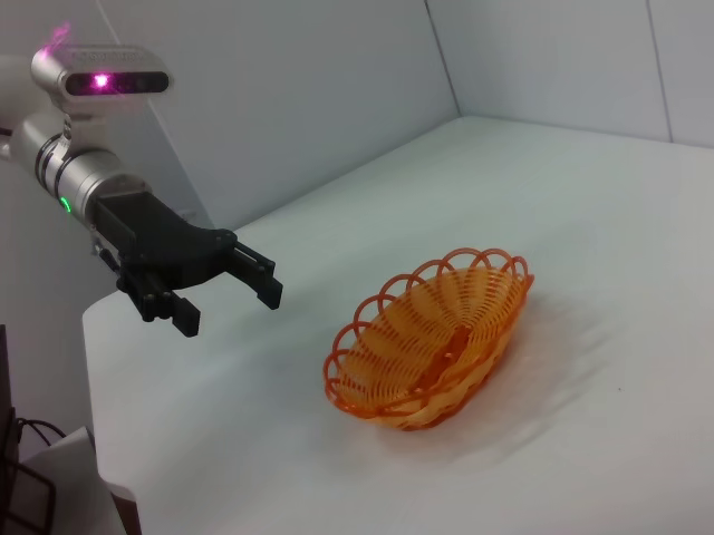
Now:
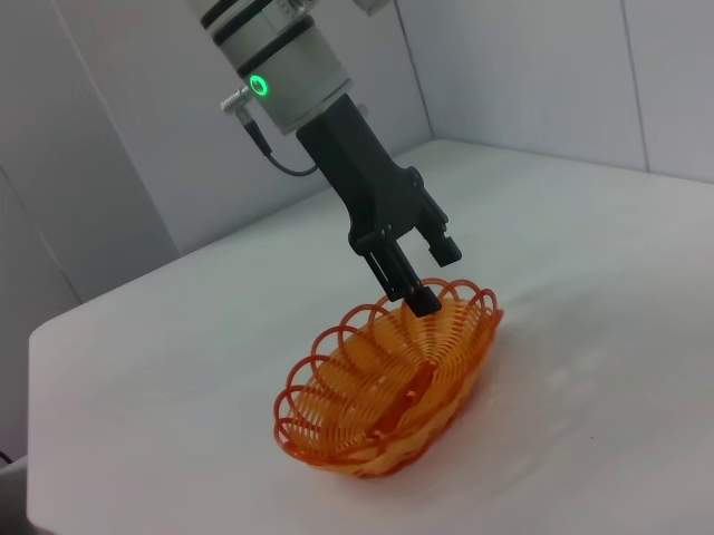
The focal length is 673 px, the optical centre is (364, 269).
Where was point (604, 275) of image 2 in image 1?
[628, 242]
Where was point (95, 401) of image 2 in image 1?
[152, 371]
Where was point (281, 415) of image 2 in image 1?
[330, 375]
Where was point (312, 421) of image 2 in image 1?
[359, 381]
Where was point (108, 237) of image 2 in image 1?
hidden
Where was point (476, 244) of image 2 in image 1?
[505, 217]
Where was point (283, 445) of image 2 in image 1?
[334, 401]
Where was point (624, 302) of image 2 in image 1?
[647, 266]
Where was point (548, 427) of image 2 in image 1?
[577, 381]
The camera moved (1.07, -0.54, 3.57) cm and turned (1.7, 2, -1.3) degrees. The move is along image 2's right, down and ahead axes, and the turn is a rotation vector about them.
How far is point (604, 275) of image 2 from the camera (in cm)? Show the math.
Match in image 1: (628, 242)
Lens distortion: small
With the camera's turn undone = (628, 242) rotated by (-1.7, -2, 1.3) degrees = (601, 268)
Shift in y = 268 − 275 = -7 px, too small to triangulate
Depth ≈ 50.7 cm
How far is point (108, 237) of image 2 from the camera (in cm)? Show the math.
Match in image 1: hidden, so can't triangulate
Depth ≈ 105.3 cm
